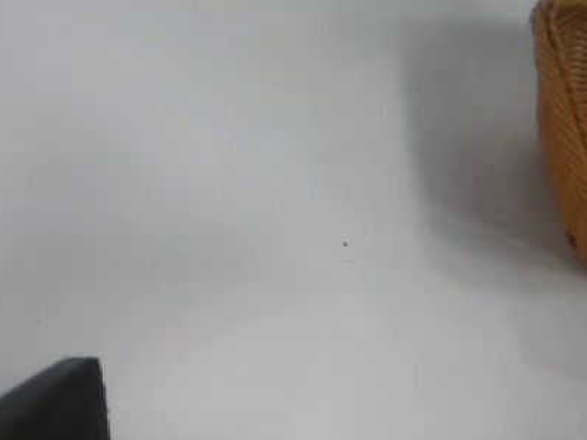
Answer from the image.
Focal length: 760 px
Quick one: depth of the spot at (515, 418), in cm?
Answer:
approximately 36.8 centimeters
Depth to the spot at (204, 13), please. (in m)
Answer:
approximately 0.599 meters
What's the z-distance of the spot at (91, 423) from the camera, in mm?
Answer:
approximately 118 millimeters
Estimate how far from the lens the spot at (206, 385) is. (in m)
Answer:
approximately 0.383 meters
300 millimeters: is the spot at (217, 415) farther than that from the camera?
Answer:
yes
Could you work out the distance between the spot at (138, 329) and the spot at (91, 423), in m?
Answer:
approximately 0.294 meters
